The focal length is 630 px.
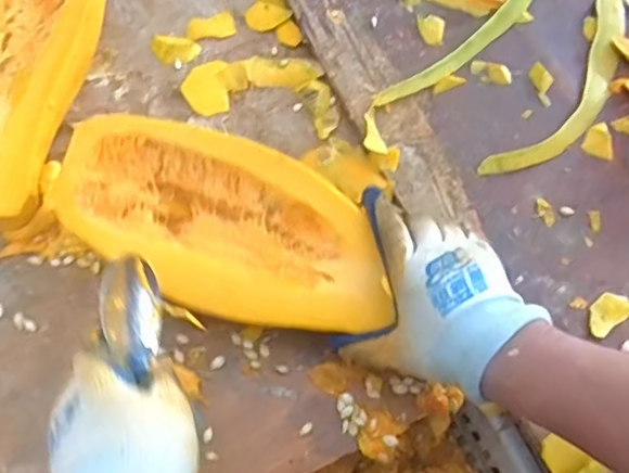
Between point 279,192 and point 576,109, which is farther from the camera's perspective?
point 576,109

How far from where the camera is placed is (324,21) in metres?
0.64

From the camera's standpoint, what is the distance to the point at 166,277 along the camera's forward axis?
0.47m

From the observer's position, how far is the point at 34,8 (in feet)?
1.84

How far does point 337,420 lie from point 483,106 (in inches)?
13.22

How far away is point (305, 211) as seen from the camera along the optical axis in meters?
0.49

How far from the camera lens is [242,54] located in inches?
24.89

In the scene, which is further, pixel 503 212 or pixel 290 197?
pixel 503 212

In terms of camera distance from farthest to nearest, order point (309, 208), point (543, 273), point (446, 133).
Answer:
point (446, 133) > point (543, 273) > point (309, 208)

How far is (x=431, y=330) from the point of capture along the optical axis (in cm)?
43.1

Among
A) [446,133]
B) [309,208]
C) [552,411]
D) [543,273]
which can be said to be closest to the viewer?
[552,411]

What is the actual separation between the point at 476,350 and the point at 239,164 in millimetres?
218

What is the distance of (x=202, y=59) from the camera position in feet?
2.05

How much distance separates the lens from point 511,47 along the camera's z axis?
25.51 inches

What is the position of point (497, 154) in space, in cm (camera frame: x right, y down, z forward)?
(17.1, -7.6, 59.0)

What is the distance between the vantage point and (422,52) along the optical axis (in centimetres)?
63.6

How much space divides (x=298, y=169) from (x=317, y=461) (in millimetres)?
223

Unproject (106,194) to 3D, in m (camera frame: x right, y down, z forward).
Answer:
(-0.157, -0.032, 0.477)

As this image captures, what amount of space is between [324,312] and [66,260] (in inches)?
8.95

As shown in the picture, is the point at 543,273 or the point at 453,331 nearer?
the point at 453,331

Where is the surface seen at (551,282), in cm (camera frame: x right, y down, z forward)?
(20.4, 4.0, 54.5)

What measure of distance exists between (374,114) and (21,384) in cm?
37.9

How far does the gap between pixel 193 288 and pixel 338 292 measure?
11.0cm
